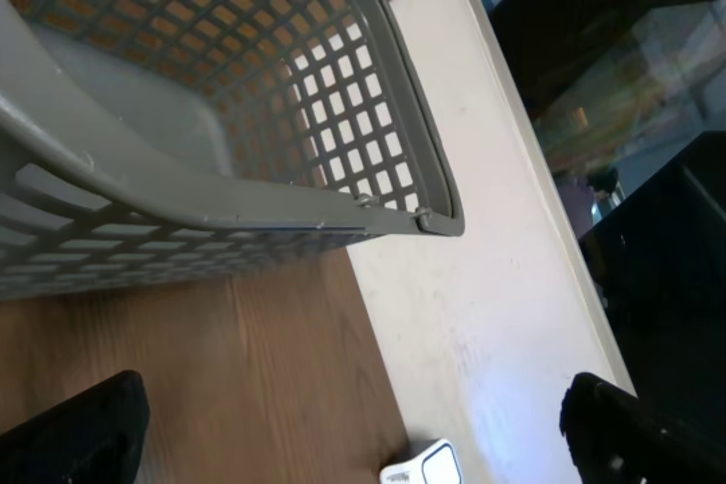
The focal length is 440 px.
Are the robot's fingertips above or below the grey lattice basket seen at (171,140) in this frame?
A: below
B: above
A
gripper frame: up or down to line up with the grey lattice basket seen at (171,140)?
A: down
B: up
A
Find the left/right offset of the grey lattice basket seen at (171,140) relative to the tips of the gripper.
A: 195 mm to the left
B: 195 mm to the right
A
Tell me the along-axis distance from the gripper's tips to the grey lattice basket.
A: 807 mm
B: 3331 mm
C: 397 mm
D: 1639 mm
C
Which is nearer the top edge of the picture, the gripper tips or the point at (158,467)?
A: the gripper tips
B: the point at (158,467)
A
